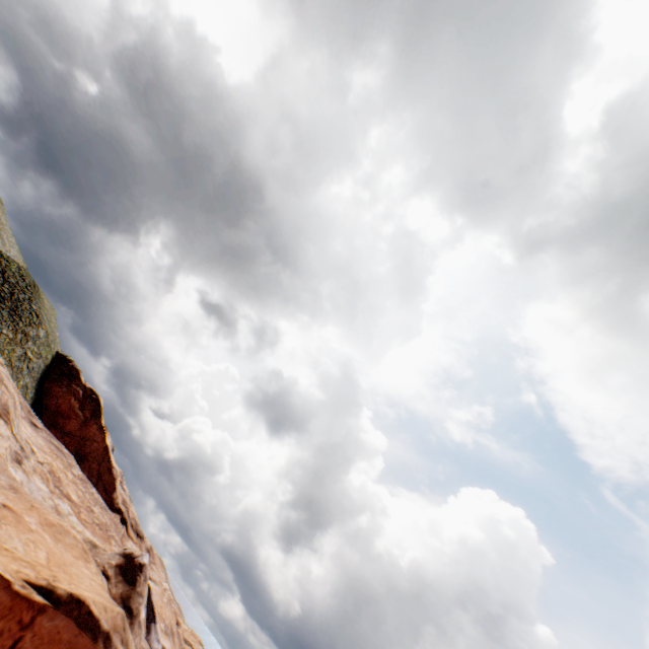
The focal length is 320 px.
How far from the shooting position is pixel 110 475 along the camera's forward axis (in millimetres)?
48094

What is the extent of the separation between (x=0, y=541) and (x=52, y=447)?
29.5m

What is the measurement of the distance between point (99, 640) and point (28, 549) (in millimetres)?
3524

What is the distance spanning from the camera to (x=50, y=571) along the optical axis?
378 inches

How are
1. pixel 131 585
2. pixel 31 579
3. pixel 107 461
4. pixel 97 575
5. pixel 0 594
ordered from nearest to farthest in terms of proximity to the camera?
pixel 0 594 < pixel 31 579 < pixel 97 575 < pixel 131 585 < pixel 107 461

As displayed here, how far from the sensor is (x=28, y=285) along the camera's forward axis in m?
47.5

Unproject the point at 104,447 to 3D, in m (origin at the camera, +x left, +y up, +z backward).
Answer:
(32.20, -18.07, -47.59)

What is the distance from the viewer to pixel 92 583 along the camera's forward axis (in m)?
11.5

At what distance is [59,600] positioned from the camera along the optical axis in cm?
889

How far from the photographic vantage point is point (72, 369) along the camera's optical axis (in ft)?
164

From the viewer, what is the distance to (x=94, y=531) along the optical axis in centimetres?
2791

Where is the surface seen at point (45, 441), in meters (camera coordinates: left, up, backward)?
(27.51, -11.53, -31.95)

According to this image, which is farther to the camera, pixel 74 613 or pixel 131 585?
pixel 131 585

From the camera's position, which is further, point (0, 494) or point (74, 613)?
point (0, 494)

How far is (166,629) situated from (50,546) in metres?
27.4

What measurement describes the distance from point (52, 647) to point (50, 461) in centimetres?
2765

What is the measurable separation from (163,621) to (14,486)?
84.8 ft

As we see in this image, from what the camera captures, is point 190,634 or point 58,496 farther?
point 190,634

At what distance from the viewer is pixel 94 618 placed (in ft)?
31.3

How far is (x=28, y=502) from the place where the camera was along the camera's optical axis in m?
12.9

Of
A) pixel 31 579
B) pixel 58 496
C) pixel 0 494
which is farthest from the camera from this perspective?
pixel 58 496

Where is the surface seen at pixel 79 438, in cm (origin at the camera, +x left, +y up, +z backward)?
(3422, -1594, -4534)

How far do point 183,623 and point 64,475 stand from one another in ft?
82.9
